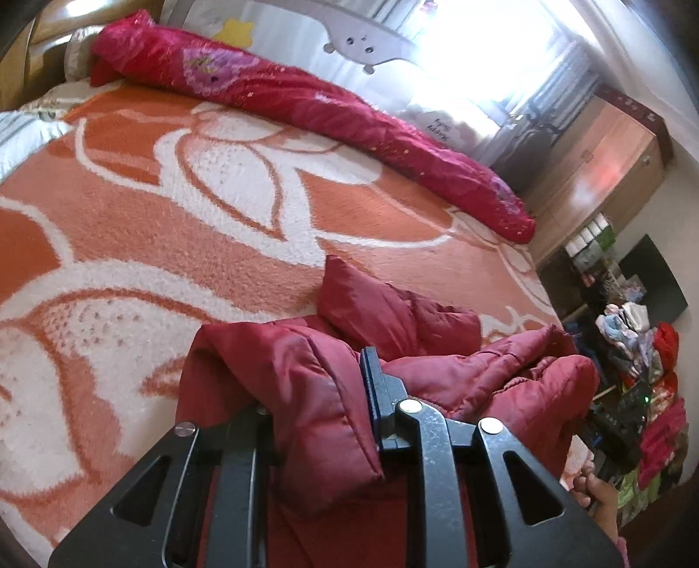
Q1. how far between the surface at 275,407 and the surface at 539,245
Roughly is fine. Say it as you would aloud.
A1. Two hundred fifteen centimetres.

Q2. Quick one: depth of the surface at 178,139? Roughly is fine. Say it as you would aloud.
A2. Thirty-seven centimetres.

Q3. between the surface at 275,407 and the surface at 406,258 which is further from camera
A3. The surface at 406,258.

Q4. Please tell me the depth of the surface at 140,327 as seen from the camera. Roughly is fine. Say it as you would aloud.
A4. Twenty centimetres.

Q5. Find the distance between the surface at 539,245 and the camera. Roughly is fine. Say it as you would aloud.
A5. One hundred fifty-six centimetres.

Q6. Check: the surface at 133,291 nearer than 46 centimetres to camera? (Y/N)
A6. Y.

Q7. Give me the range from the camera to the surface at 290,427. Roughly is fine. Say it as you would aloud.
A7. Eight centimetres.

